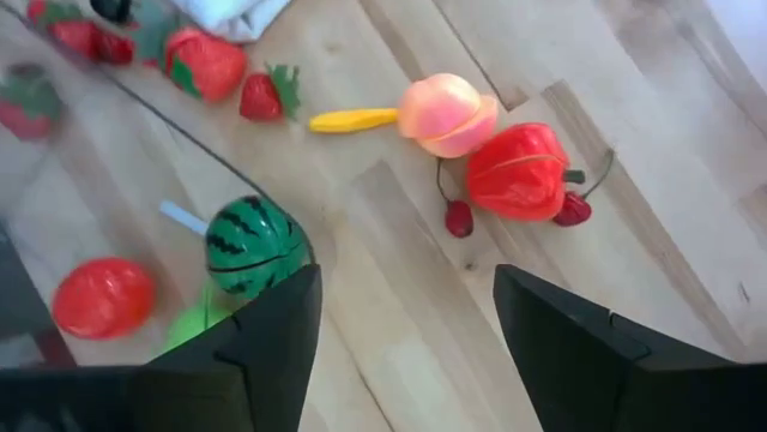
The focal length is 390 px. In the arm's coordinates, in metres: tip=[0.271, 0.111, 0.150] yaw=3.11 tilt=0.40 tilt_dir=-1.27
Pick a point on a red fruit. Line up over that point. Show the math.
Red fruit: pixel (459, 221)
Going straight down, the gripper lands at: (429, 245)
Gap right in the image ≈ 0.019 m
Gap up in the image ≈ 0.017 m
Image right, in the arm's axes = (cos(yaw), sin(yaw)) = (cos(3.11), sin(3.11)) = (-1.000, 0.032)
Image up, in the arm's axes = (-sin(yaw), cos(yaw)) = (-0.032, -1.000)
Move = gap right × image right + gap up × image up = 0.019 × (-1.000, 0.032) + 0.017 × (-0.032, -1.000) = (-0.020, -0.016) m
Target = tip + move = (0.271, 0.111) + (-0.020, -0.016) = (0.251, 0.095) m
Distance to move = √((-0.020)² + (-0.016)²) = 0.026 m
Already lined up (within 0.02 m)? 0.026 ≥ 0.02, so no
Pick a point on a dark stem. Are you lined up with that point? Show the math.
Dark stem: pixel (611, 151)
Going straight down, the gripper lands at: (429, 245)
Gap right in the image ≈ 0.122 m
Gap up in the image ≈ 0.064 m
Image right, in the arm's axes = (cos(yaw), sin(yaw)) = (cos(3.11), sin(3.11)) = (-1.000, 0.032)
Image up, in the arm's axes = (-sin(yaw), cos(yaw)) = (-0.032, -1.000)
Move = gap right × image right + gap up × image up = 0.122 × (-1.000, 0.032) + 0.064 × (-0.032, -1.000) = (-0.124, -0.060) m
Target = tip + move = (0.271, 0.111) + (-0.124, -0.060) = (0.147, 0.051) m
Distance to move = √((-0.124)² + (-0.060)²) = 0.138 m
Lined up (within 0.02 m)? 0.138 ≥ 0.02, so no
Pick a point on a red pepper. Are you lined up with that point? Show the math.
Red pepper: pixel (518, 175)
Going straight down, the gripper lands at: (429, 245)
Gap right in the image ≈ 0.051 m
Gap up in the image ≈ 0.043 m
Image right, in the arm's axes = (cos(yaw), sin(yaw)) = (cos(3.11), sin(3.11)) = (-1.000, 0.032)
Image up, in the arm's axes = (-sin(yaw), cos(yaw)) = (-0.032, -1.000)
Move = gap right × image right + gap up × image up = 0.051 × (-1.000, 0.032) + 0.043 × (-0.032, -1.000) = (-0.052, -0.041) m
Target = tip + move = (0.271, 0.111) + (-0.052, -0.041) = (0.219, 0.070) m
Distance to move = √((-0.052)² + (-0.041)²) = 0.066 m
Lined up (within 0.02 m)? 0.066 ≥ 0.02, so no
